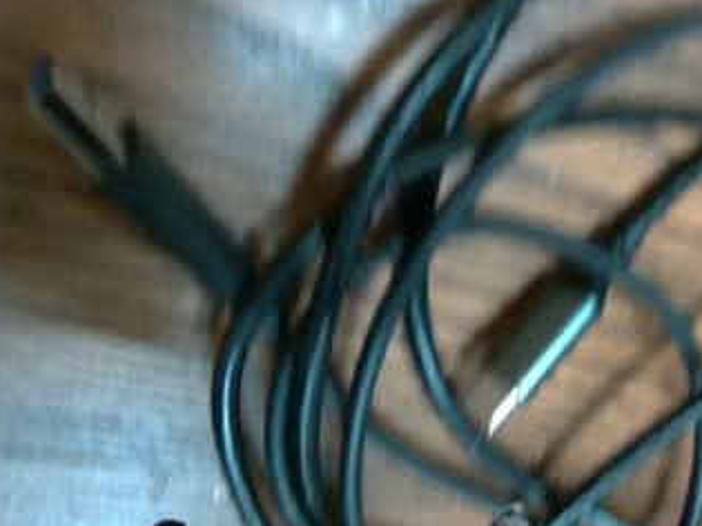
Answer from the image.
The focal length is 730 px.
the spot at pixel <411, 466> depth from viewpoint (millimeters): 137
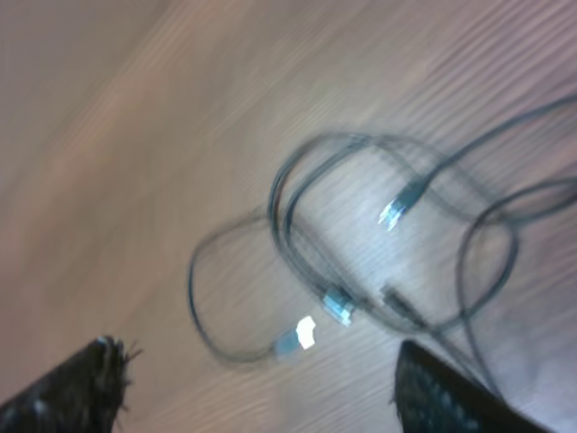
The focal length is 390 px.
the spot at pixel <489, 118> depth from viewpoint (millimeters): 323
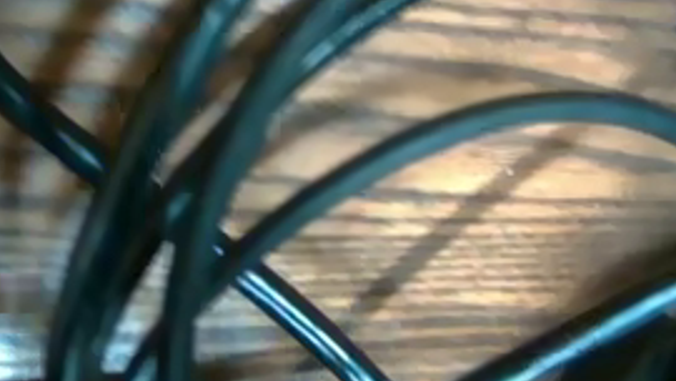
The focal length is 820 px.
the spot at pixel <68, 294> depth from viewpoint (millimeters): 102
